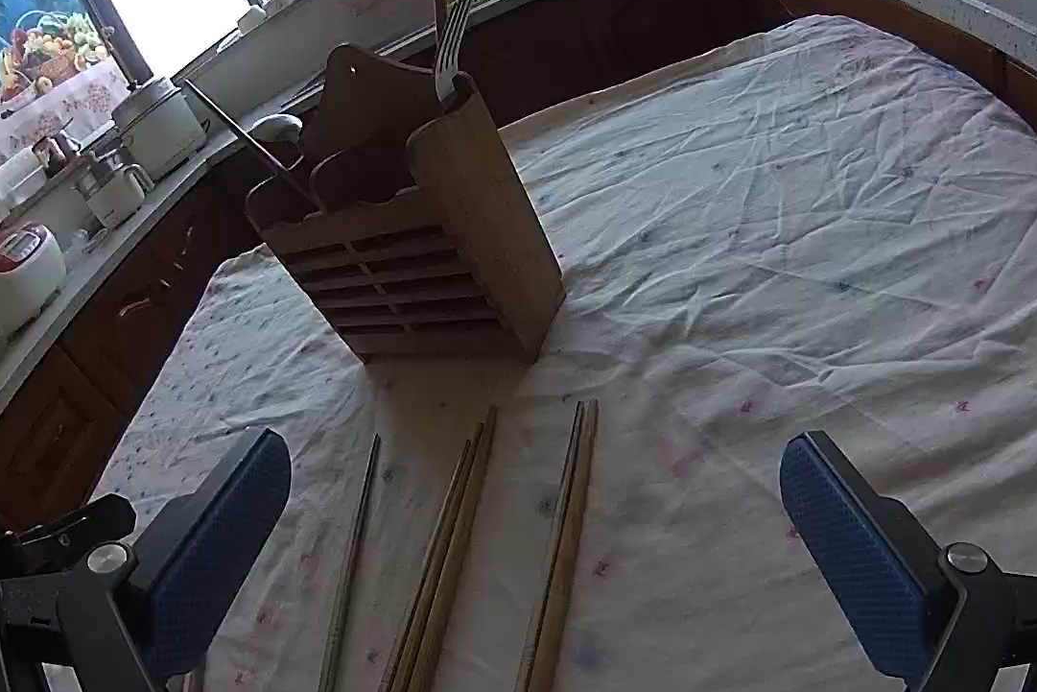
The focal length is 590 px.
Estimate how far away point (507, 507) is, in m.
0.248
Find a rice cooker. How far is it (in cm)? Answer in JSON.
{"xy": [31, 267], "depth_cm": 100.1}
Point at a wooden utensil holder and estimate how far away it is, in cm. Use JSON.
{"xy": [436, 267], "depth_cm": 29.6}
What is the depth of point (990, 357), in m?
0.186
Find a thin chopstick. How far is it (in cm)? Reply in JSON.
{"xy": [356, 536], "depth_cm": 26.5}
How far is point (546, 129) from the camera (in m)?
0.561
